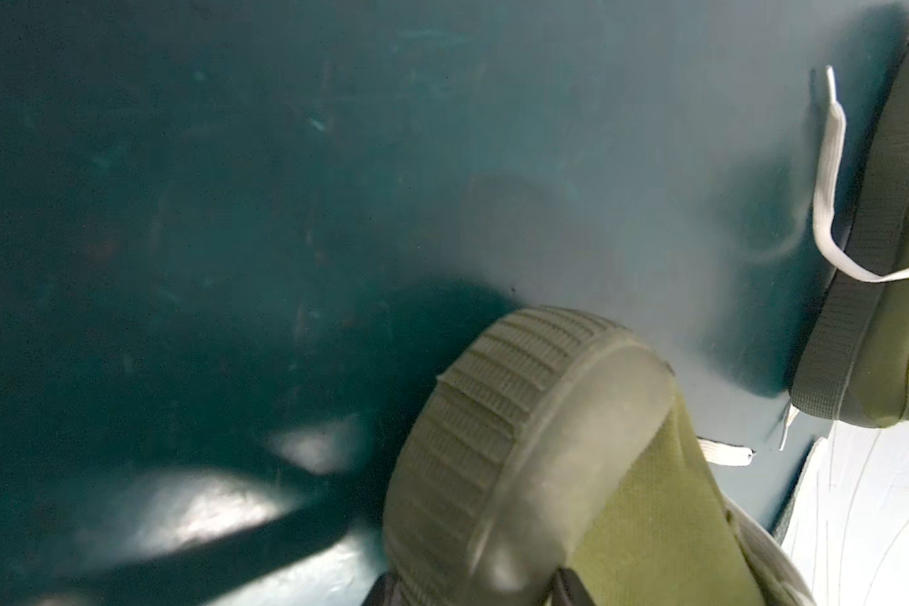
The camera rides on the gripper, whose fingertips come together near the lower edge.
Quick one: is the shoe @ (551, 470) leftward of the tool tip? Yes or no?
no
